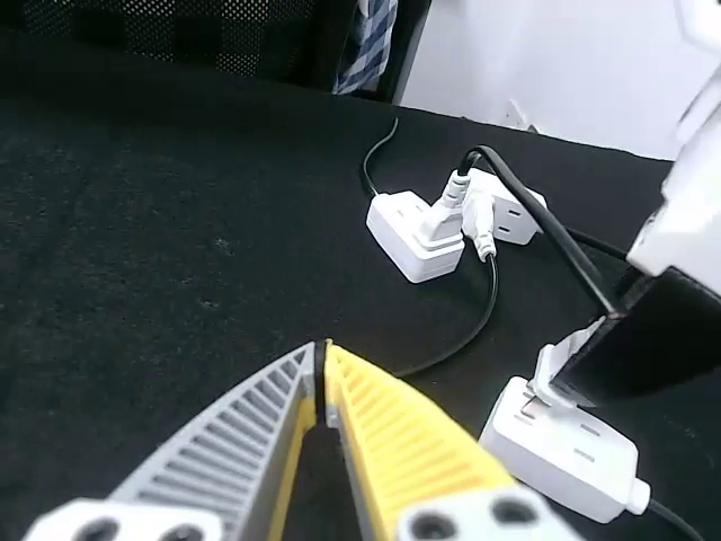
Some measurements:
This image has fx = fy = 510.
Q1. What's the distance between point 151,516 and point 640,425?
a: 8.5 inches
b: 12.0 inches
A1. a: 8.5 inches

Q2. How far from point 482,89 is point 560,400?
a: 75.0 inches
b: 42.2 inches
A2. a: 75.0 inches

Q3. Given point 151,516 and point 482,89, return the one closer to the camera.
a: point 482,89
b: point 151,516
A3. b: point 151,516

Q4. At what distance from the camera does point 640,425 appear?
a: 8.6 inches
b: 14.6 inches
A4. a: 8.6 inches

